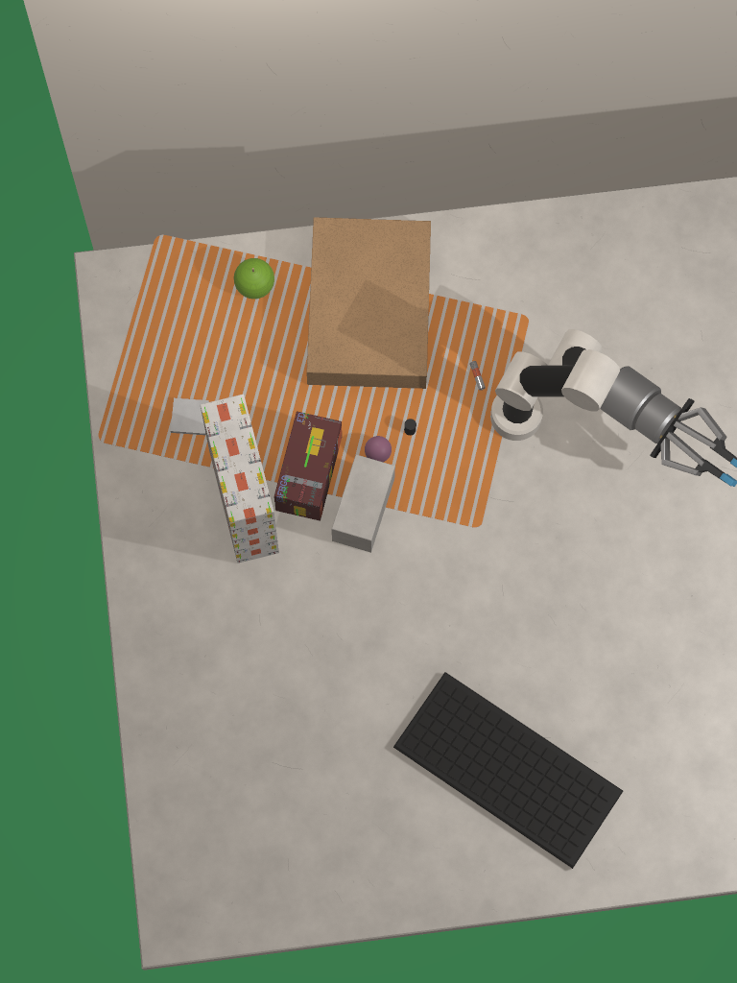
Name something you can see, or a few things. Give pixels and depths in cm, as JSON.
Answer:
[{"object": "tile", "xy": [187, 417], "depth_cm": 327.2}]

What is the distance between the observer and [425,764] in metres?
3.113

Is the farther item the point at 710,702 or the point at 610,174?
the point at 610,174

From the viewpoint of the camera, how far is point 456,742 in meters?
3.120

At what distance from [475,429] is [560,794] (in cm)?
55.5

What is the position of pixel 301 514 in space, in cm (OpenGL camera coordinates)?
(-9.7, -3.3, -322.1)

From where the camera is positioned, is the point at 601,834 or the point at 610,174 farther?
the point at 610,174

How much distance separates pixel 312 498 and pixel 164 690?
34.5cm

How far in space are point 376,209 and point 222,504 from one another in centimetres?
91.0

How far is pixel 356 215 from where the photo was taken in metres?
3.963

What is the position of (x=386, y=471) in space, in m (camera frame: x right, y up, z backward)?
(0.026, 0.028, -3.190)

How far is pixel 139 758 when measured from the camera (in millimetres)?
3128

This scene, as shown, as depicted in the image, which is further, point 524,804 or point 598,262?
point 598,262

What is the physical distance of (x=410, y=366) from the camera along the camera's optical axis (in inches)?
127.90

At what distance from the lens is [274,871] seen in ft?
10.110

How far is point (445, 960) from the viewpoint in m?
3.866

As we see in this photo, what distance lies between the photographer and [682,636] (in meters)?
3.184

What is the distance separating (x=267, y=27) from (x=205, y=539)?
76.4 centimetres
